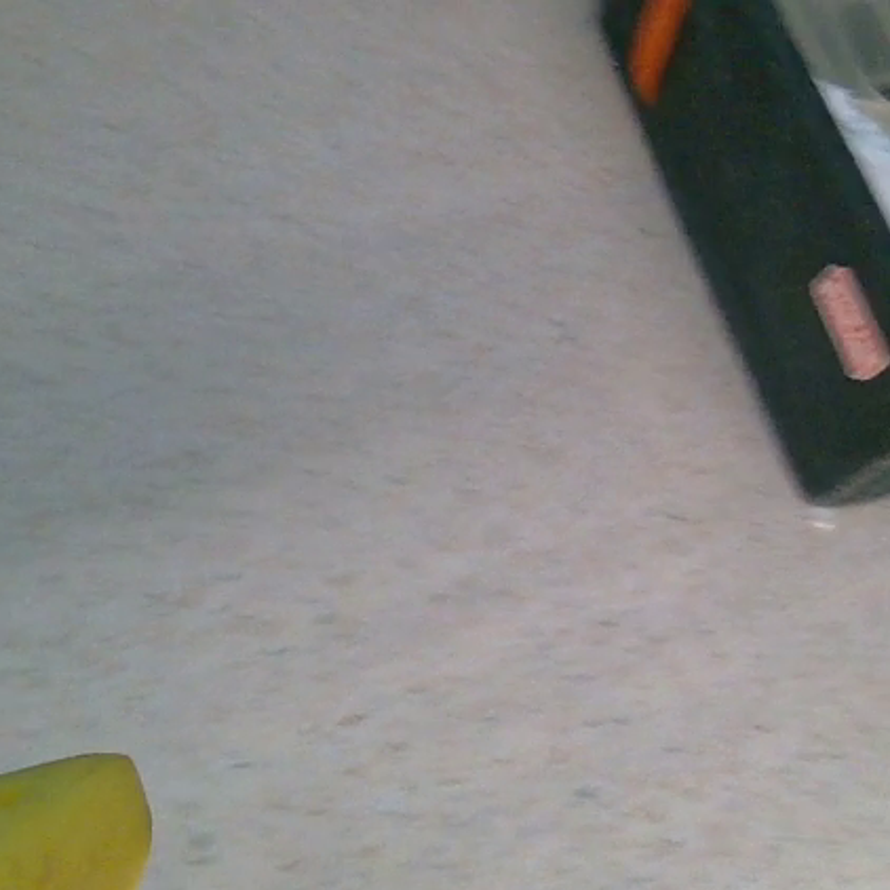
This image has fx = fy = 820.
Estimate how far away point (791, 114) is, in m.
0.346
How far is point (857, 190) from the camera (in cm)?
32.4
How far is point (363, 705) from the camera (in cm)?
30.3
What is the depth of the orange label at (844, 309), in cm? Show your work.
Physical size ≈ 5.0 cm
Edges: (826, 268), (874, 376)
Size in pixels = √((874 - 826)² + (376 - 268)²) = 118 px
Distance from the camera = focal length × physical size / size in pixels = 820 × 5.0 / 118 = 34.7 cm
